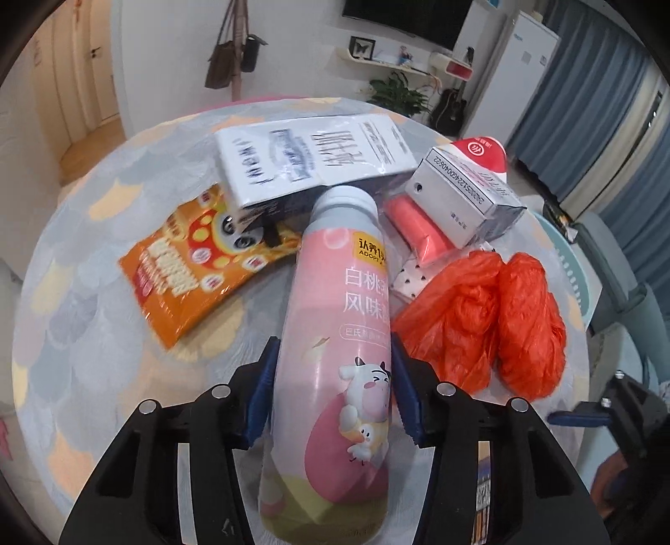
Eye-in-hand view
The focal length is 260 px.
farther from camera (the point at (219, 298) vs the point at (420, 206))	The point at (420, 206).
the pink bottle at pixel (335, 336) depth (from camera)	3.6 inches.
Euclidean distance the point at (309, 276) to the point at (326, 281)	0.4 inches.
